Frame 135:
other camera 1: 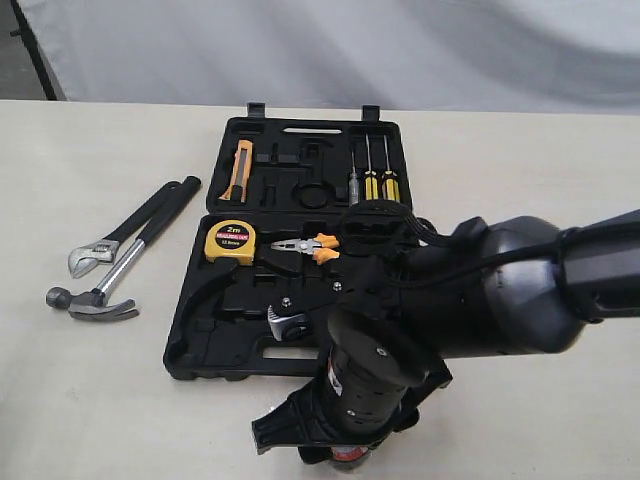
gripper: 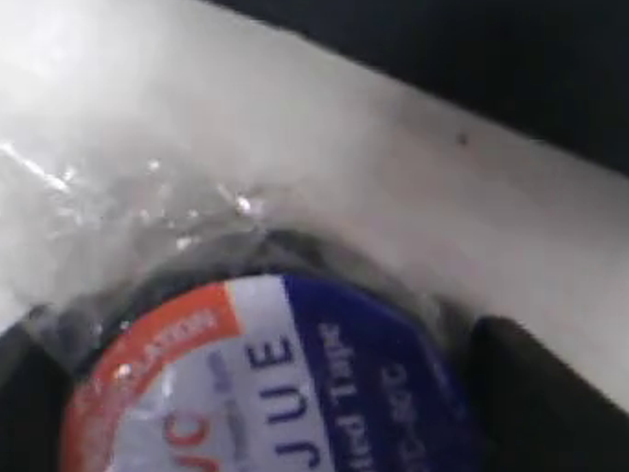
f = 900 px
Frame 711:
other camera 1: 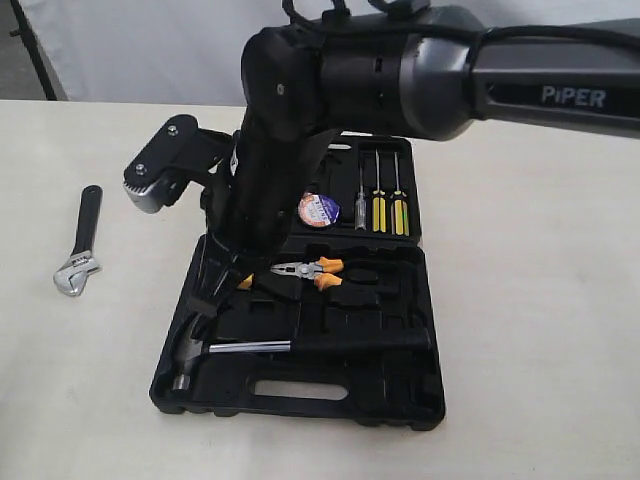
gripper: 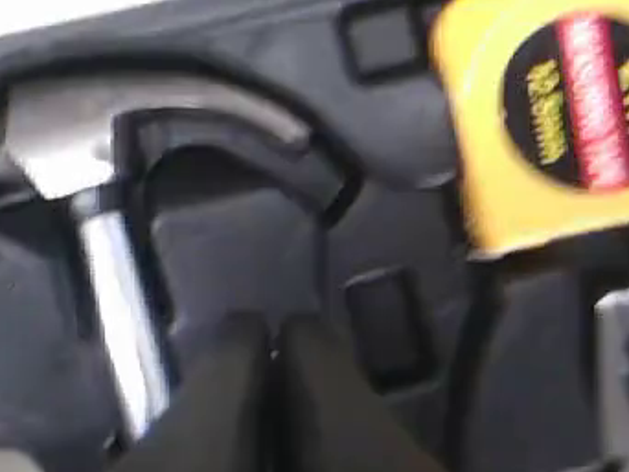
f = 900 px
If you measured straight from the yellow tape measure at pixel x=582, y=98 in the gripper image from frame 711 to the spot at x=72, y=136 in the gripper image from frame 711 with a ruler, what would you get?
~10.5 cm
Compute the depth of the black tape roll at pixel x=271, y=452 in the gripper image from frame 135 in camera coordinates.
~9.8 cm
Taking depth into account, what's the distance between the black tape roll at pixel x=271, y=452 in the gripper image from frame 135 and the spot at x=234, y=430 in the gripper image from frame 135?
~0.4 cm
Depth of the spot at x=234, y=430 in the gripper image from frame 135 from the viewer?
~9.8 cm
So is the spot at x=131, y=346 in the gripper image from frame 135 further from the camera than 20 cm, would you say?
Nope
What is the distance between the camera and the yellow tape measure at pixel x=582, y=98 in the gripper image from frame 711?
~19.1 cm
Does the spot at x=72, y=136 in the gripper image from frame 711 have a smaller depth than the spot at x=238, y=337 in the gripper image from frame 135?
Nope
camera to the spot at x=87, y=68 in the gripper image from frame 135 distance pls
~11.1 cm
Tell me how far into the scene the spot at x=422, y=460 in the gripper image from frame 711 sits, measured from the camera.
~8.4 cm
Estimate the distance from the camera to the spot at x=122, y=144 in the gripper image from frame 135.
~11.5 cm
